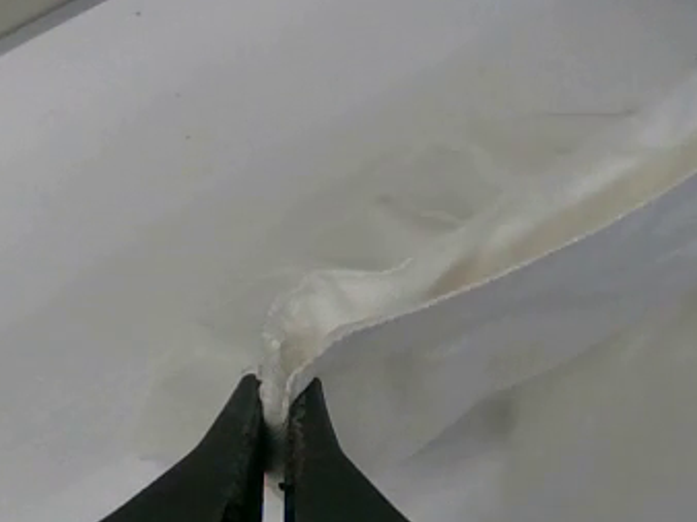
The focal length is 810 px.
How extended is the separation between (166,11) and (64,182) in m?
0.155

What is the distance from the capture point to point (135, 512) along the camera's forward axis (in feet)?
0.274

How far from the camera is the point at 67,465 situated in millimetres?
466

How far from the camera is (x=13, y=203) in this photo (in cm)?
53.5

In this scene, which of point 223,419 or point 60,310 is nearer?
point 223,419

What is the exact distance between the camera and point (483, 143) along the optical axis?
562 millimetres

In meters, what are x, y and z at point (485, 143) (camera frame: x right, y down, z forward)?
(0.093, -0.080, 0.562)

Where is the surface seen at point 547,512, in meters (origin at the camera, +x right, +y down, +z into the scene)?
(0.115, 0.146, 0.466)

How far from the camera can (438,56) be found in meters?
0.590

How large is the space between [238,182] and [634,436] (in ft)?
0.972

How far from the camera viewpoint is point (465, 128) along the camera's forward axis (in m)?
0.566

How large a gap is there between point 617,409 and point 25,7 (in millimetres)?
493

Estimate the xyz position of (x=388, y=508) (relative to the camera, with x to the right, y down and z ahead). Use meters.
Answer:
(0.004, 0.027, 0.086)

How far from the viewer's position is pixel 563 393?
0.491 m

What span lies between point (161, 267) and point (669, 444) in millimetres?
330

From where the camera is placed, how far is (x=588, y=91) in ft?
1.906

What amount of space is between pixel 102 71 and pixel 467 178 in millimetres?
270

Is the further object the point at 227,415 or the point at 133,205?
the point at 133,205

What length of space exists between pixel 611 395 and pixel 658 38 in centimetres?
27.3

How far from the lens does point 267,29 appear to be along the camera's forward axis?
59.6cm

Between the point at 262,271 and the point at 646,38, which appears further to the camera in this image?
the point at 646,38

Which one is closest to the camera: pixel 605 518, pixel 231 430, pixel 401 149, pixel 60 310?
pixel 231 430

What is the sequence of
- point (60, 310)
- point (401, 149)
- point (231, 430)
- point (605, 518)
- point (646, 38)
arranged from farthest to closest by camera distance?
point (646, 38)
point (401, 149)
point (60, 310)
point (605, 518)
point (231, 430)
